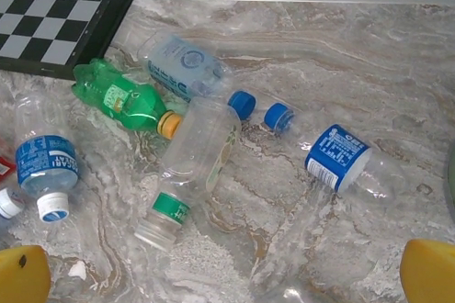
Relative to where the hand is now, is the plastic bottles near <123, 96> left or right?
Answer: left
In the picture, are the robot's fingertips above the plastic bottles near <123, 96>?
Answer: no
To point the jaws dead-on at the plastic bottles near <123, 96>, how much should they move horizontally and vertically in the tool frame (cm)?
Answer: left 11.3, down 7.7
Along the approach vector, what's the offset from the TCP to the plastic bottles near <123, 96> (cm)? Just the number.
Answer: 32.1
